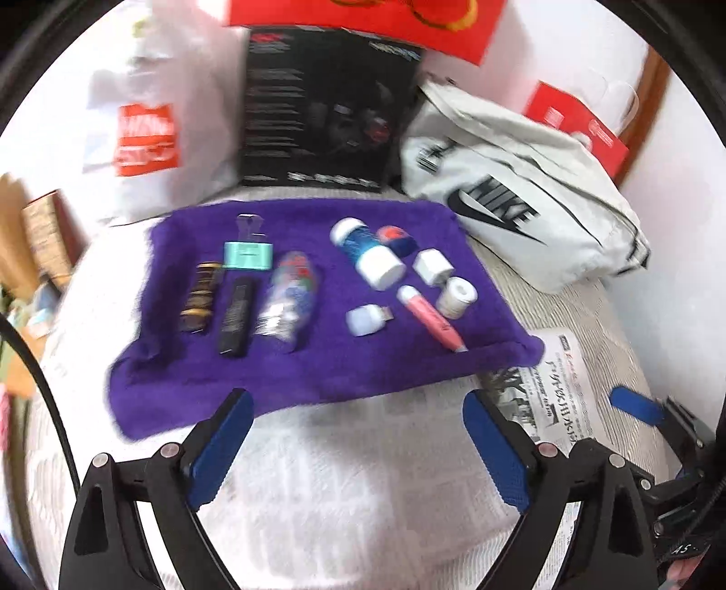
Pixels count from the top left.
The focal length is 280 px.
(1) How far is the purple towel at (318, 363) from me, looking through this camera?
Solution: 21.7 cm.
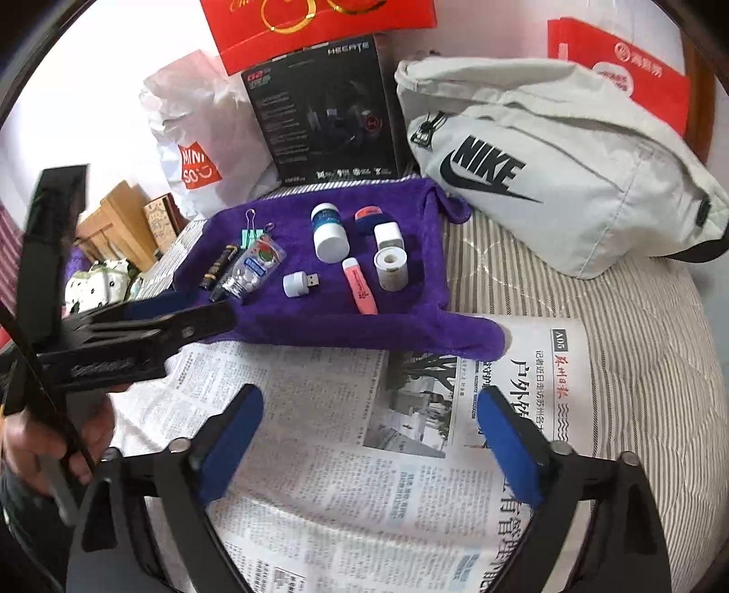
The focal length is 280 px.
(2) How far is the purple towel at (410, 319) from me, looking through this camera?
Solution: 20.2 cm.
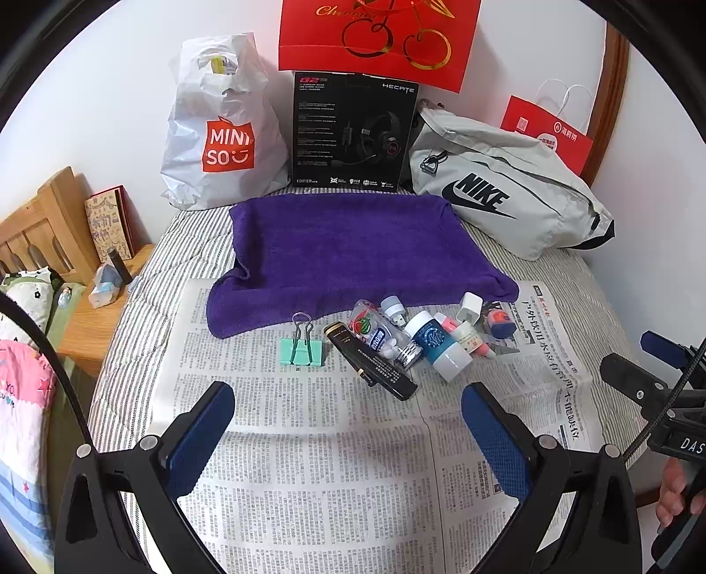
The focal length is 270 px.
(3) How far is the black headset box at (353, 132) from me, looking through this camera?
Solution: 40.8 cm.
